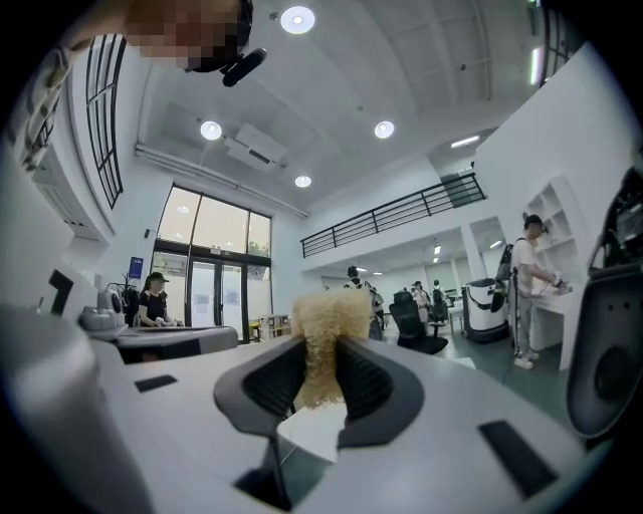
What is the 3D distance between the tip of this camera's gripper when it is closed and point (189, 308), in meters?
4.455

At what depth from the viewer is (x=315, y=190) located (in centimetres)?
569.9

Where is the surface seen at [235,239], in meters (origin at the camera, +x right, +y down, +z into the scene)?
(-2.707, -0.635, 4.234)

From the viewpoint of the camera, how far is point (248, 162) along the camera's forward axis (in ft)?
11.903

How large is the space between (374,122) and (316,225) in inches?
154.05

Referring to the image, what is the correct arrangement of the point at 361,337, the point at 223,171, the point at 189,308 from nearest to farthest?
the point at 361,337
the point at 189,308
the point at 223,171

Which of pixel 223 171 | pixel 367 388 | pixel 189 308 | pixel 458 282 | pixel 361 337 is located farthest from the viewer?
pixel 458 282

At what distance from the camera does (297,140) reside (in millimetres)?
3780

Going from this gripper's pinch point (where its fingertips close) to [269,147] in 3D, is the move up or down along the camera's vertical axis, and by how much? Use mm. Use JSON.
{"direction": "up", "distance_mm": 3129}

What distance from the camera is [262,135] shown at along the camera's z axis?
10.149ft

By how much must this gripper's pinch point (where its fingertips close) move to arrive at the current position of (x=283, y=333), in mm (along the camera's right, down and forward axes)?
(-932, 1669, 3167)

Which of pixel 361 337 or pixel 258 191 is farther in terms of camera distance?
pixel 258 191

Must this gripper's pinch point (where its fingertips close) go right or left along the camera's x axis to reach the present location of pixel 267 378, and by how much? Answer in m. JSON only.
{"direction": "left", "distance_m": 0.021}

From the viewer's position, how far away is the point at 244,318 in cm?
388.0

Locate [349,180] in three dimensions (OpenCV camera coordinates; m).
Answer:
(0.896, -2.865, 5.014)

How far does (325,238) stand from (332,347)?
5.349 metres

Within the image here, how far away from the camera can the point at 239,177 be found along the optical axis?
4014mm

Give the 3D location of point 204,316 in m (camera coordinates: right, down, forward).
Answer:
(-3.049, 1.445, 3.144)

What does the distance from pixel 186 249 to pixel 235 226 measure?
1631 mm

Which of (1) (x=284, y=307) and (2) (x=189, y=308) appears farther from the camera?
(1) (x=284, y=307)

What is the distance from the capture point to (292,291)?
510.5 centimetres

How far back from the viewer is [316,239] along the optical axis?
5605 millimetres

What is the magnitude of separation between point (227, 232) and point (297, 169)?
123.90 inches

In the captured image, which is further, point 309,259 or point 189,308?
point 309,259

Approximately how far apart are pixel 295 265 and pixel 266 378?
18.177 feet

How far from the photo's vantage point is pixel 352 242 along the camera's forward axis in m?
4.626

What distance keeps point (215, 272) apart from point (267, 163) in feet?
10.694
